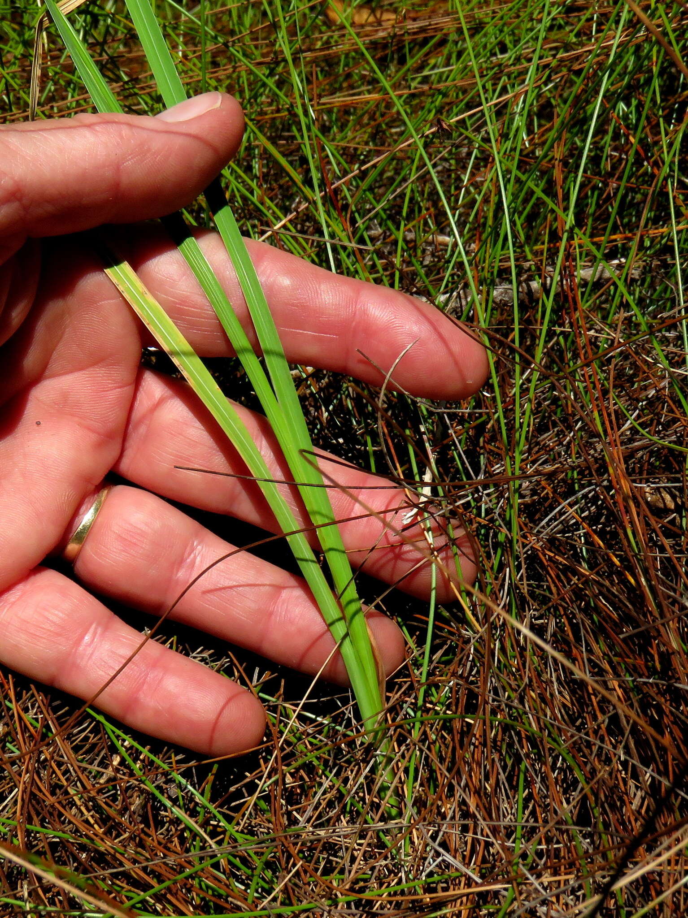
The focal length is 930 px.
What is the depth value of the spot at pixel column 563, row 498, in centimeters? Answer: about 20.6 cm
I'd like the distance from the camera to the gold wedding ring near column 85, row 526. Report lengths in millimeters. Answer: about 217 mm
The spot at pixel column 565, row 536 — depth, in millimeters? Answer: about 202 mm
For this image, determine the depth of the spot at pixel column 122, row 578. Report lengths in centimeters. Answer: about 21.4 cm
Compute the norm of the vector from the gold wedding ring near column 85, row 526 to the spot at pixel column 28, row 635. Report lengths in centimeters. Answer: about 2.7 cm
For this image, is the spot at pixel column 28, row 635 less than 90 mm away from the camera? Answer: no
